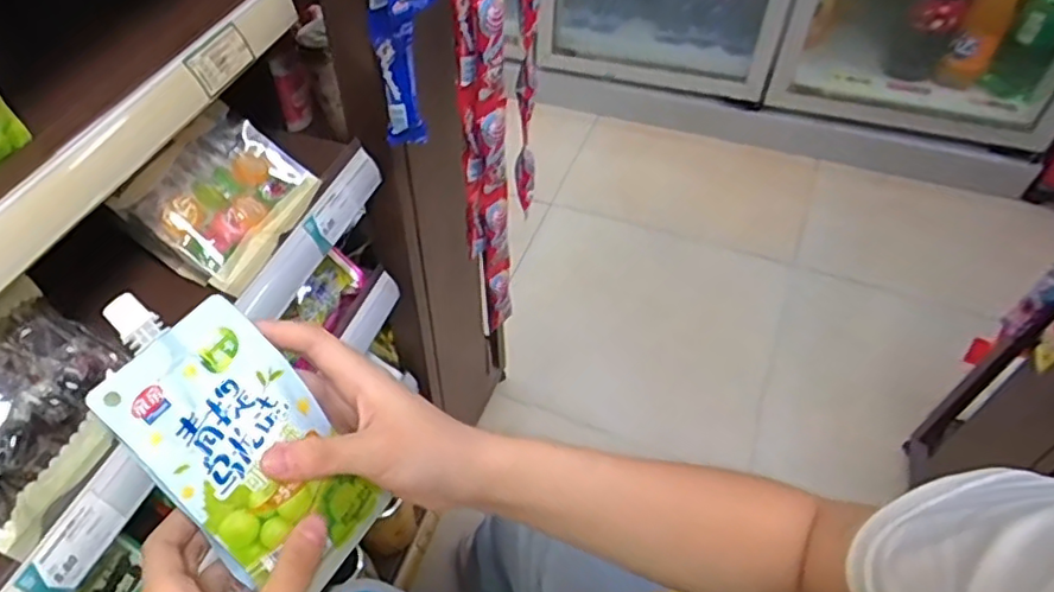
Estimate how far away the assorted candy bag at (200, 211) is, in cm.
63.7
